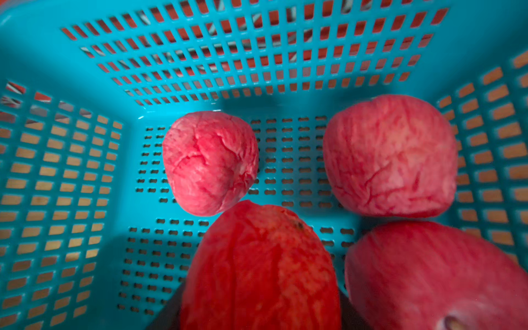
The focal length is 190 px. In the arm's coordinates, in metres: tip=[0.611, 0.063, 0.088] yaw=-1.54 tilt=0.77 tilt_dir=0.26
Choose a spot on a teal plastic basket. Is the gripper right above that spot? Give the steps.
Teal plastic basket: at (71, 171)
Where the gripper would land: (259, 266)
Offset right in the image ≈ -0.170 m
Offset up in the image ≈ 0.057 m
Image right, in the arm's axes = (cos(yaw), sin(yaw)) = (cos(-1.54), sin(-1.54)) = (0.031, -1.000)
Image up, in the arm's axes = (-sin(yaw), cos(yaw)) = (1.000, 0.031)
Move = offset right * image right + offset up * image up = -0.170 * (0.031, -1.000) + 0.057 * (1.000, 0.031) = (0.052, 0.172) m
New position = tip + move = (0.611, 0.063) + (0.052, 0.172) = (0.663, 0.235) m
Length of the move = sqrt(0.052^2 + 0.172^2) = 0.180 m
Lined up (within 0.02 m)? 0.180 >= 0.02, so no
